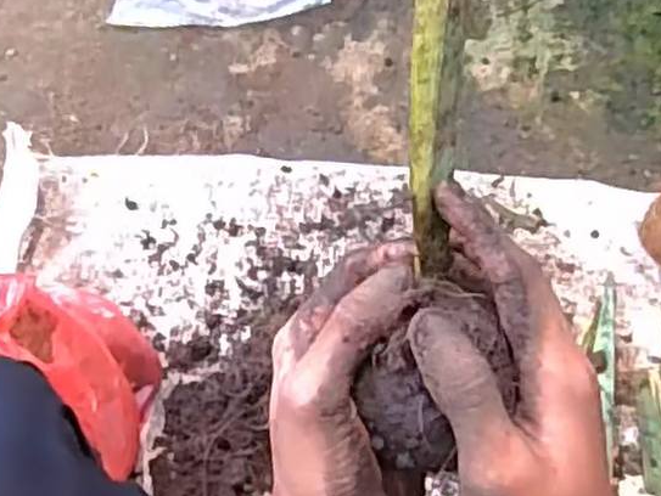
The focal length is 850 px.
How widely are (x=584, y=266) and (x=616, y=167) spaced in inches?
6.67

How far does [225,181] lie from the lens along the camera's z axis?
3.515 feet

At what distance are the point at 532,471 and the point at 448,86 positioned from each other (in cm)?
14.0

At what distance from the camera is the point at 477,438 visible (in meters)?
0.289

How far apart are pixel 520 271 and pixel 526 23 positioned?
1.011m

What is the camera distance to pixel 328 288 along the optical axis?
357mm

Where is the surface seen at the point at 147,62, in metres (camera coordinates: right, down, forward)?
(-0.260, -0.266, 1.199)

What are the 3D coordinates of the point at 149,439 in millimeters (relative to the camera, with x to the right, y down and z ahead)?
(-188, 197, 898)

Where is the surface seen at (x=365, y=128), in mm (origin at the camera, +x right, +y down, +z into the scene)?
(46, -158, 1109)

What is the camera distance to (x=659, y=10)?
1.242 metres

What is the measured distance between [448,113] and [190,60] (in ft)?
3.063

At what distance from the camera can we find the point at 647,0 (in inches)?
49.44

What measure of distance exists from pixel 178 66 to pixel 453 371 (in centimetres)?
98.3

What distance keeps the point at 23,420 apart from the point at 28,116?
2.810 ft

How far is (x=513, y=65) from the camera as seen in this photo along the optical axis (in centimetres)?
118.7

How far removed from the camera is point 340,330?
1.011ft

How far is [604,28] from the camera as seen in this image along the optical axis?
1.213 metres

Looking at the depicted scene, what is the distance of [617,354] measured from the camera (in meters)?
0.922
